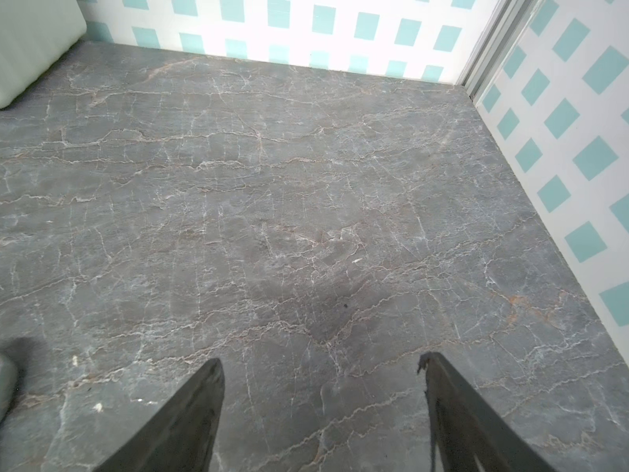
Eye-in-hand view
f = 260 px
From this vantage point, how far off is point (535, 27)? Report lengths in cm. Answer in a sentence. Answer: The distance from the camera to point (535, 27) is 31.5 cm.
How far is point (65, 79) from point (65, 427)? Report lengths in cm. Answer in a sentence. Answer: The Euclidean distance from point (65, 79) to point (65, 427) measures 32.3 cm.
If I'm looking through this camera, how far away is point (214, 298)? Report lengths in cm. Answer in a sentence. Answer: Point (214, 298) has a depth from the camera of 18.5 cm.
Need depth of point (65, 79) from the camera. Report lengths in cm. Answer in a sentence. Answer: Point (65, 79) lies at roughly 28.8 cm from the camera.
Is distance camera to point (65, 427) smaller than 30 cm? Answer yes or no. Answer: Yes.
